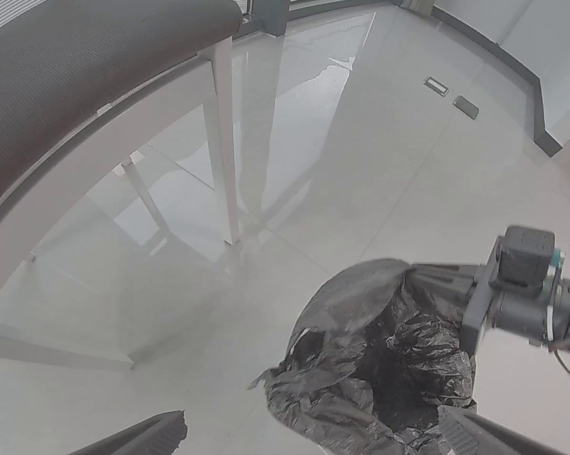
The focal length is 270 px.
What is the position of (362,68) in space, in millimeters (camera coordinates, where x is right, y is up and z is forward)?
(313, 681, 1064)

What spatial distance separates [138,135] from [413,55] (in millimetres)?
1579

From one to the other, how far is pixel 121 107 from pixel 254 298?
413 millimetres

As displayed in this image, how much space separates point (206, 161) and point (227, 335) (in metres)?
0.44

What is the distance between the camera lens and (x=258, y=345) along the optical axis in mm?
479

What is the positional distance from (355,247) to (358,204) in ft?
0.41

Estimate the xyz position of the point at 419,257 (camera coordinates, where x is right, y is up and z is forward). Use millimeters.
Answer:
(350, -70, 655)

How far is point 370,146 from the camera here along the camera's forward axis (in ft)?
2.63

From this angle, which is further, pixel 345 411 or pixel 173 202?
pixel 173 202

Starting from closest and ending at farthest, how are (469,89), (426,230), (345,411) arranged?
(345,411) → (426,230) → (469,89)

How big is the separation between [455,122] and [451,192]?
1.425ft

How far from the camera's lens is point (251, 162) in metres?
0.71

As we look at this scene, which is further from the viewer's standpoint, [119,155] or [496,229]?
[496,229]

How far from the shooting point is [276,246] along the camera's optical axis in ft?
1.94

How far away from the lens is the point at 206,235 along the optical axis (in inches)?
22.99

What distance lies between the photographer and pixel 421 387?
29.6 centimetres

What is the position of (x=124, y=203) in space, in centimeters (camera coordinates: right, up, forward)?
(-38.0, 6.7, 60.0)

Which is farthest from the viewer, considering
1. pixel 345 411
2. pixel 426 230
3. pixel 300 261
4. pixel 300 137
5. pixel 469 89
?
pixel 469 89

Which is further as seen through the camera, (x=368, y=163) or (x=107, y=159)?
(x=368, y=163)

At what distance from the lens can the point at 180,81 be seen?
9.07 inches

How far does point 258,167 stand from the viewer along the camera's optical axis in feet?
2.30

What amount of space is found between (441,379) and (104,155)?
43.9cm

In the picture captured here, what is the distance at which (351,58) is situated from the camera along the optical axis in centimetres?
109.7
